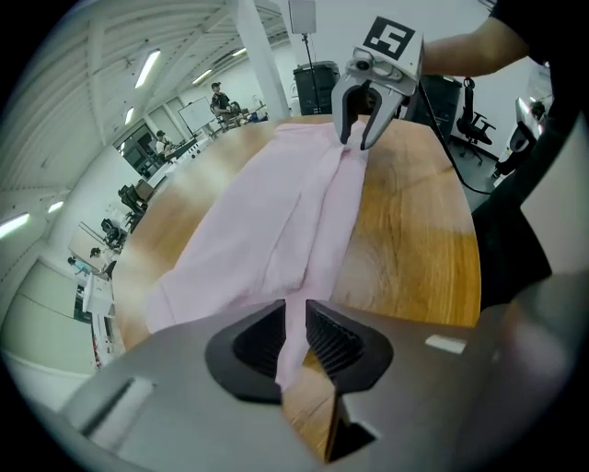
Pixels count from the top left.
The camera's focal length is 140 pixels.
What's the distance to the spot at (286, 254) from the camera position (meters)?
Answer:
0.174 m.
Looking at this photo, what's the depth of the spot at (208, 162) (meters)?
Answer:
Roughly 0.449 m from the viewpoint.
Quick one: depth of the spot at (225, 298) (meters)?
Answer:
The spot at (225, 298) sits about 0.160 m away.
